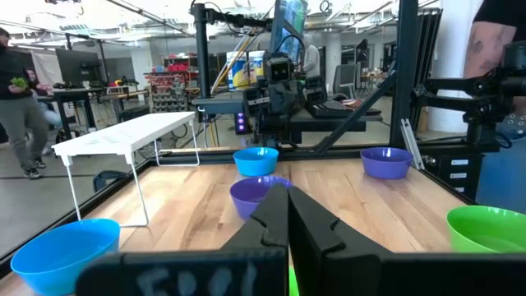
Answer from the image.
(1) Need to align with the sky-blue round plastic mini bowl at pixel (x=50, y=261): what's my horizontal and vertical correction?
Solution: left by 29.6 centimeters / down by 20.3 centimeters
(2) Identify whether the green bowl at pixel (x=486, y=227) is left or right of the gripper in the image.
Solution: right
